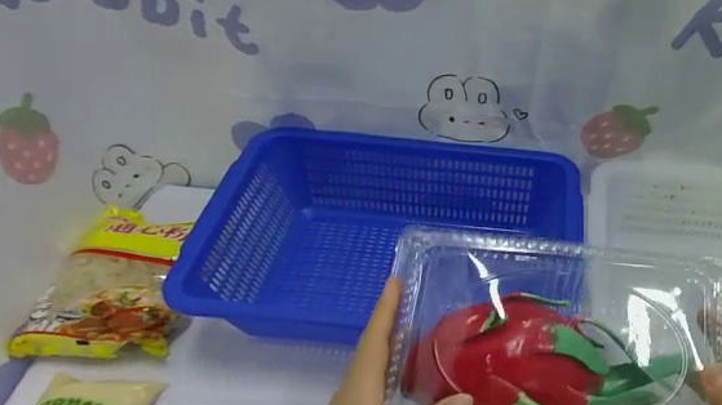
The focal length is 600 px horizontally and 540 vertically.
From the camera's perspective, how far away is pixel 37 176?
25.21 inches

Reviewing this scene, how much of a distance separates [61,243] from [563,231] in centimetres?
49.4

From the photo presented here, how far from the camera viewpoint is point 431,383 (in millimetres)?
346

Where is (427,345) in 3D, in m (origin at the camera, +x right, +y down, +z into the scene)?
(0.037, 0.093, 0.350)

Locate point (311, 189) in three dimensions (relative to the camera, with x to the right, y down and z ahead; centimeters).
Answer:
(-5.3, -1.4, 72.1)

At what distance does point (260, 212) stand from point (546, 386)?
1.343ft

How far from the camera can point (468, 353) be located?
334 mm

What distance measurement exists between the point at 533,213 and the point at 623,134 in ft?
0.462

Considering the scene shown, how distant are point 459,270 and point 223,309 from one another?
0.283 metres

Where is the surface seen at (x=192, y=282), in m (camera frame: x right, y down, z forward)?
(-0.137, 0.076, 0.552)

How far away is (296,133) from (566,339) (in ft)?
1.442

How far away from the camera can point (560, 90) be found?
572mm

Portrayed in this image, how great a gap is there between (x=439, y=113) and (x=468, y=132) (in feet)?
0.123

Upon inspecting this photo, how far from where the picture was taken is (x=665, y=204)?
62.4cm

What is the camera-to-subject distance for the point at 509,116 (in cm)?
61.4

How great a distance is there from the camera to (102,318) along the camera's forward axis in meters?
0.598

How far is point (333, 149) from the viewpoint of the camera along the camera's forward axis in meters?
0.697

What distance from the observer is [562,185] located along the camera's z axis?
59.9 centimetres
